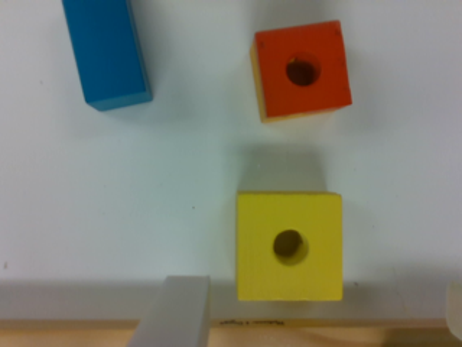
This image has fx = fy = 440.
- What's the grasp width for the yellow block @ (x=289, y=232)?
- It measures about 4.9 centimeters.
